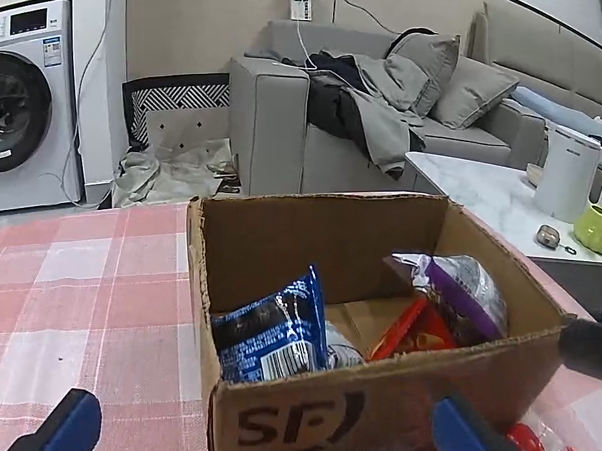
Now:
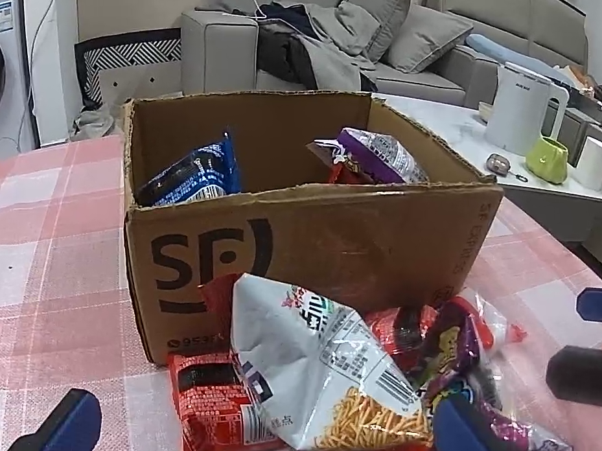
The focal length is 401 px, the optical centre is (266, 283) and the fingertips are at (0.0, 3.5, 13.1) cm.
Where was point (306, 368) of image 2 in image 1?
out of view
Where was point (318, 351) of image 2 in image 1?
out of view
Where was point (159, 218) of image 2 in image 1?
[252, 392]
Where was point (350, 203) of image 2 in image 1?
[443, 371]
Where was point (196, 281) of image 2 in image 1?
[279, 440]
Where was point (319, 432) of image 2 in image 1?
out of view
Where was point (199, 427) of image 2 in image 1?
out of view
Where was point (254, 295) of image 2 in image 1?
out of view
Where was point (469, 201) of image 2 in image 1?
[550, 349]
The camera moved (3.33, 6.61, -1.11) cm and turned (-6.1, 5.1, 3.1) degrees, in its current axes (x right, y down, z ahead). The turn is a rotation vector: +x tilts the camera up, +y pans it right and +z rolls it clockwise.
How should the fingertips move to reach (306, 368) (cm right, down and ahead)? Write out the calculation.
Same point in image 1: out of view, so can't triangulate
Depth by eye ≈ 18.0 cm
Right of the camera = (x - centre x) * depth / focal length = (306 - 266) * 18.0 / 401 = 1.8 cm
Down from the camera = (y - centre y) * depth / focal length = (368 - 283) * 18.0 / 401 = 3.8 cm
From the fingertips = (right, down, depth) - fingertips = (1.8, 3.8, 18.0) - (0.0, 3.5, 13.1) = (1.8, 0.3, 4.9) cm
Would closing now pinch that exact spot? no
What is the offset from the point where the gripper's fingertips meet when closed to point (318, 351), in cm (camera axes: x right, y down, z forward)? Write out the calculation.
Same point in image 1: out of view, so can't triangulate
Depth by eye ≈ 18.2 cm
Right of the camera = (x - centre x) * depth / focal length = (318 - 266) * 18.2 / 401 = 2.4 cm
Down from the camera = (y - centre y) * depth / focal length = (351 - 283) * 18.2 / 401 = 3.1 cm
From the fingertips = (right, down, depth) - fingertips = (2.4, 3.1, 18.2) - (0.0, 3.5, 13.1) = (2.4, -0.4, 5.1) cm
Would closing now pinch that exact spot? no
